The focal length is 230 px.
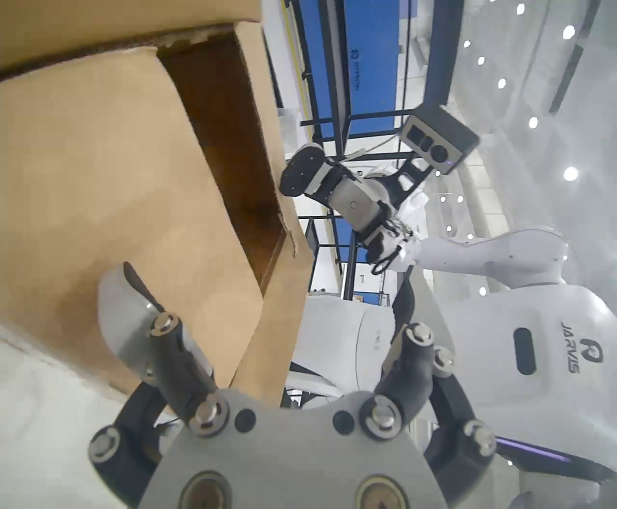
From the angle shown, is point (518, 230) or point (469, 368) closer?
point (469, 368)

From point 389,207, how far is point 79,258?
0.792ft

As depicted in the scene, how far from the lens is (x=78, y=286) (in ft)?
0.286

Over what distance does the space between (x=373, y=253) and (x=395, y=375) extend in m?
0.190

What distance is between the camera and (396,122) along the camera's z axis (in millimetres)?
2891

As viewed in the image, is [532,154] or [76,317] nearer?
[76,317]

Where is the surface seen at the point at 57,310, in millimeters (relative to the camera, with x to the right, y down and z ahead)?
(-89, 19, 80)

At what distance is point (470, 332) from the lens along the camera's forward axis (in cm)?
38.0

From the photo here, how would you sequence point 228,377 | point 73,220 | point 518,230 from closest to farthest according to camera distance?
point 73,220 < point 228,377 < point 518,230

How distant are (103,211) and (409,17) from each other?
3115 millimetres

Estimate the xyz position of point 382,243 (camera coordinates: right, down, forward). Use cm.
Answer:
(9.0, -1.6, 23.7)

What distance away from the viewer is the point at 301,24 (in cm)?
203.2

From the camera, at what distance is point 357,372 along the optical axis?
45.9cm

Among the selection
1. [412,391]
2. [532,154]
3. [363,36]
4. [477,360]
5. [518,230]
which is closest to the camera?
[412,391]

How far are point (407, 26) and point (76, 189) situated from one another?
3.124 meters

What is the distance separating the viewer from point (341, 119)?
2.804 ft

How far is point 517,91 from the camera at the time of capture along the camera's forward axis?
3.799 meters

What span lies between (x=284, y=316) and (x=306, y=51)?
2.861 m

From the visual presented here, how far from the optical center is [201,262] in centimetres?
15.5

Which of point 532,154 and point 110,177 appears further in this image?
point 532,154

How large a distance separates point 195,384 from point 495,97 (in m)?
6.756

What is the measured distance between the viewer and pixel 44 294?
0.249 feet

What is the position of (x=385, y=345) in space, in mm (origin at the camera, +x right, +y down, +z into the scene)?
(178, 169, 447)
